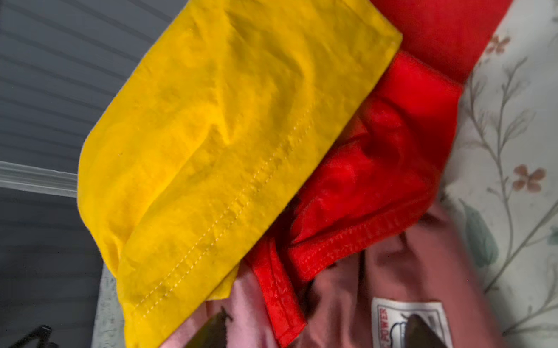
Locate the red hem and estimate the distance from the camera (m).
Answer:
[275, 297], 0.151 m

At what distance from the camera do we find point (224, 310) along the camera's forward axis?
0.500 ft

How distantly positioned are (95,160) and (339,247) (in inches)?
6.49

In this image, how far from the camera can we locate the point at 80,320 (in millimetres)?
792

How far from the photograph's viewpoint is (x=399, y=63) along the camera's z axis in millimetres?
153

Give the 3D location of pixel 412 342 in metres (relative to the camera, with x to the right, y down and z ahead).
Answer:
(0.041, 0.048, 0.084)

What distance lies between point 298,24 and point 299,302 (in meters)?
0.136

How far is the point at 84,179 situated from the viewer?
20.9cm

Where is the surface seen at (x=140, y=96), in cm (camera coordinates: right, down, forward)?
(-8.4, -4.5, 18.9)

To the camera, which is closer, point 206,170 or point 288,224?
point 206,170

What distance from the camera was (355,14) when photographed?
5.61 inches

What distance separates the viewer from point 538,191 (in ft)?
0.404

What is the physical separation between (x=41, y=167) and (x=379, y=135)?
966 millimetres

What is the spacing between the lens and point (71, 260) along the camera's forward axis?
833 mm

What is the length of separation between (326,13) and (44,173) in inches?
37.88

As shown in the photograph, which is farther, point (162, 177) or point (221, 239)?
point (162, 177)

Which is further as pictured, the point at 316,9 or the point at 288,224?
the point at 288,224

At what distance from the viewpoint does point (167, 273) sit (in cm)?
15.1
